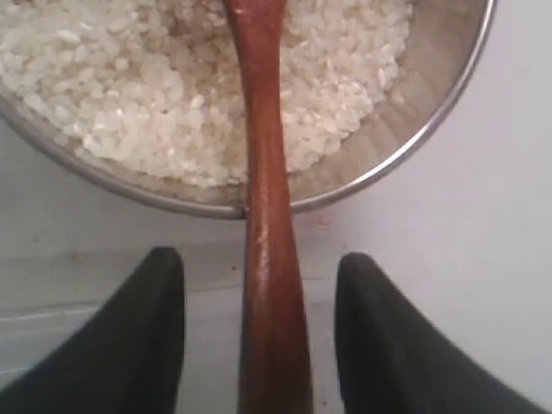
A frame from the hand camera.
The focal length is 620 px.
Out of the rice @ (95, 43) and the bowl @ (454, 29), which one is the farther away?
bowl
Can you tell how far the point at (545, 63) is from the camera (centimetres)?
25.6
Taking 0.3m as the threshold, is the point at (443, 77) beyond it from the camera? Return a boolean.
False
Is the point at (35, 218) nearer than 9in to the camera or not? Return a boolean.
True
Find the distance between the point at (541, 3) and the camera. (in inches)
10.0
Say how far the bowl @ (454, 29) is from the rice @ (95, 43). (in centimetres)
9.2
